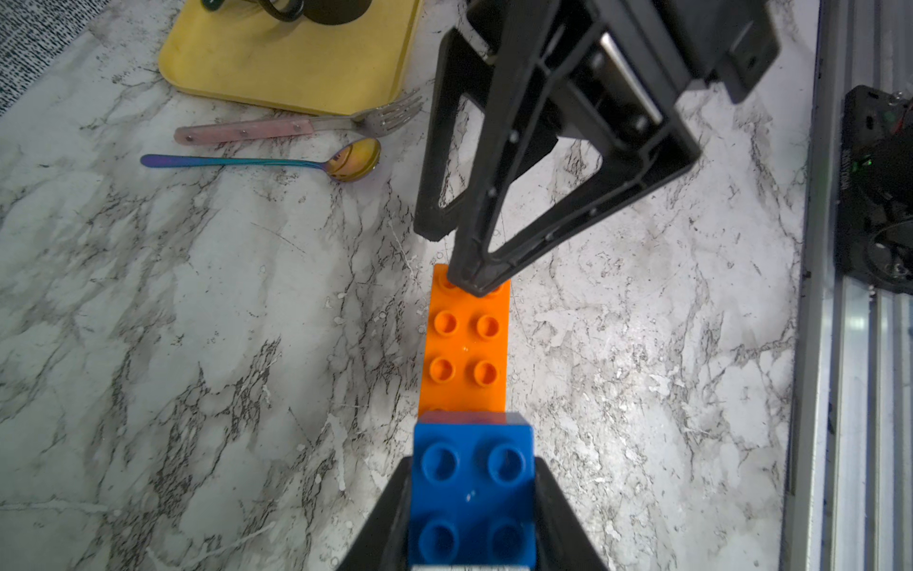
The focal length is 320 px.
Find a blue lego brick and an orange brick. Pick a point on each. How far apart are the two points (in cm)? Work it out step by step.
Blue lego brick: pixel (473, 462), depth ≈ 7.7 cm
Orange brick: pixel (464, 371), depth ≈ 10.7 cm
Gap in the image plane ≈ 1.3 cm
Depth gap = 10.7 − 7.7 = 3.0 cm
Straight-line distance = √(gap in the image plane² + depth gap²) = √(1.3² + 3.0²) = 3.3 cm
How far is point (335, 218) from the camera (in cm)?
26.0
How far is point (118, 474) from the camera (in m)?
0.21
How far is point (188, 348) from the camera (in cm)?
22.8
